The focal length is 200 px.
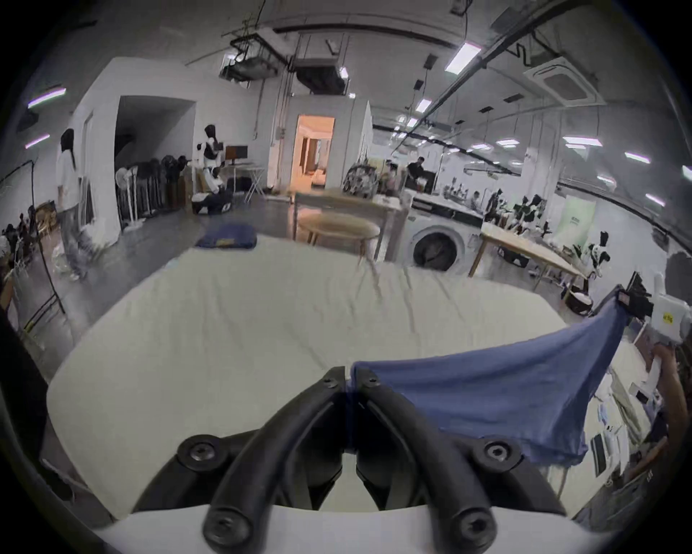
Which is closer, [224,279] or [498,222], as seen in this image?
[224,279]

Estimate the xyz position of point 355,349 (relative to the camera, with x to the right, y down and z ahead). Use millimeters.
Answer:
(24, 177, 487)

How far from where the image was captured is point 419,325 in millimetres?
596

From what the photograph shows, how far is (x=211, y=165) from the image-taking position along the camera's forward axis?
2628 mm

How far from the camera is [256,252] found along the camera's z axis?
807mm

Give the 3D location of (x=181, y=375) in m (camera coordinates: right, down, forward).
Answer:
(-0.350, 0.207, 0.310)

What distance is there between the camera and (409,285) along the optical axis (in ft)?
2.614

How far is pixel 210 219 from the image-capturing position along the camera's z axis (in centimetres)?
289.9

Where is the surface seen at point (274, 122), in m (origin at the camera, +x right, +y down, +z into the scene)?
(-2.000, -4.319, 4.435)

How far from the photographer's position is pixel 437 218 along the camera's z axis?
1.299 m

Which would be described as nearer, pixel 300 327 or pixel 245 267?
pixel 300 327

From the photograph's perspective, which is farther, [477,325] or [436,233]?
[436,233]

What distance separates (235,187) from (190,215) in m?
1.760

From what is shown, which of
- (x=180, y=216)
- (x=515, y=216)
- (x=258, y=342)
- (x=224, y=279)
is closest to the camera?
(x=258, y=342)

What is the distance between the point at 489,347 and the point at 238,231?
1.121 metres

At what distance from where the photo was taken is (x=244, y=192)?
4517mm

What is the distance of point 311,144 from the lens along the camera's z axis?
5.409 meters

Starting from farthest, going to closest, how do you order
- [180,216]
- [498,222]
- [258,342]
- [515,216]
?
[498,222] > [515,216] > [180,216] > [258,342]

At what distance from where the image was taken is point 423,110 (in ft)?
16.715

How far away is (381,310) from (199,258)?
2.361 ft

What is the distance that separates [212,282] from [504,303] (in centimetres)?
120.6

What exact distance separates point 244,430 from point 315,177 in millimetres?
6661

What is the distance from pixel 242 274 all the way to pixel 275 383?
0.425 metres
